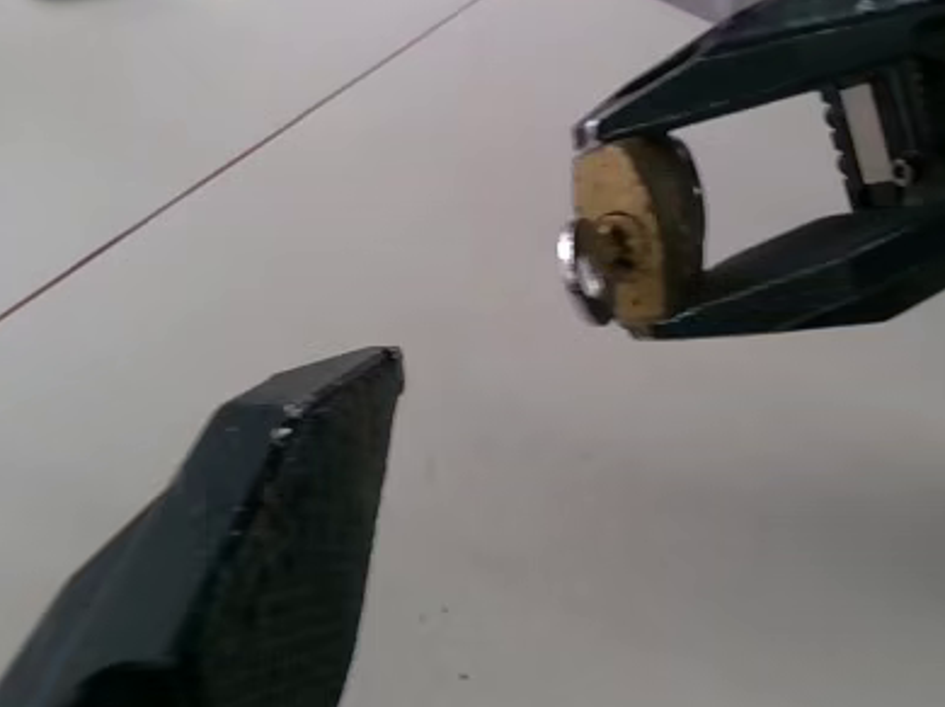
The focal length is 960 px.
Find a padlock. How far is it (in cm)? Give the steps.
Location: (640, 226)
Edges: (632, 139), (632, 335)
Apparent span = 335 - 139 = 196 px
Actual span ≈ 2.7 cm
Distance = focal length × actual span / apparent span = 960 × 2.7 / 196 = 13.2 cm
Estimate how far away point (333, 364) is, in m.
0.092
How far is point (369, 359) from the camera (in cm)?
9.4
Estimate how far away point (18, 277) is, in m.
0.241
